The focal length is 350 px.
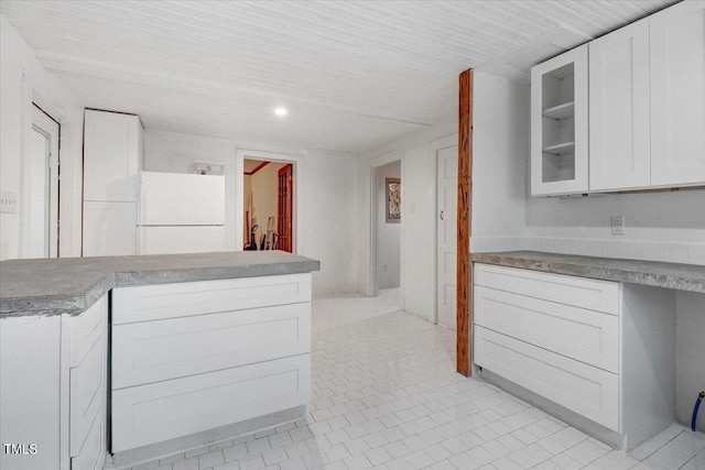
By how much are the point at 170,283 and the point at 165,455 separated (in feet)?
2.71

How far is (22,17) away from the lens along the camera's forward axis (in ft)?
6.25

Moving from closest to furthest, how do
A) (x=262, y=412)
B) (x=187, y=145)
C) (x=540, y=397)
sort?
(x=262, y=412), (x=540, y=397), (x=187, y=145)

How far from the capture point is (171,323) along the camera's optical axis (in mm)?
1540

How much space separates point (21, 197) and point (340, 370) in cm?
237

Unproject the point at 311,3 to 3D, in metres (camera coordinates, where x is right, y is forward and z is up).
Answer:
(-0.21, 1.78, 1.19)

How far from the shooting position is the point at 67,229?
306cm

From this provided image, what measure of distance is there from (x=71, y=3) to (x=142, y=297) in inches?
62.9

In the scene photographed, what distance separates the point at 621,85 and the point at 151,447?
302cm

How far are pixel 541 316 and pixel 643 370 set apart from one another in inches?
19.5

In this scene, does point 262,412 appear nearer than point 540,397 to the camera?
Yes

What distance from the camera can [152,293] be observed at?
151cm

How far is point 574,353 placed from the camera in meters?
1.81

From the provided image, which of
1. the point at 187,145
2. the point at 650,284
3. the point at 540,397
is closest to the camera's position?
the point at 650,284

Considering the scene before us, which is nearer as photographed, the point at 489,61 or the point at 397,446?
the point at 397,446

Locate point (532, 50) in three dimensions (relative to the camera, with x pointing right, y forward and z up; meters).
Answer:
(1.15, 2.22, 1.19)

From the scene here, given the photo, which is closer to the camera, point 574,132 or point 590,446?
point 590,446

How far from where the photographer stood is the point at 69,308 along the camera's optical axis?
1.00 m

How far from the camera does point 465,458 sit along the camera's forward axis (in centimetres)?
162

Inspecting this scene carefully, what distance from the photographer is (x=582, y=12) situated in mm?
1841

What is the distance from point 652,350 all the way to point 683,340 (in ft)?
0.92

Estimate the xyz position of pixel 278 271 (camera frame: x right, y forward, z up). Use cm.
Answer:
(-38, 175, -18)

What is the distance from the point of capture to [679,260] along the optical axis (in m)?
1.90
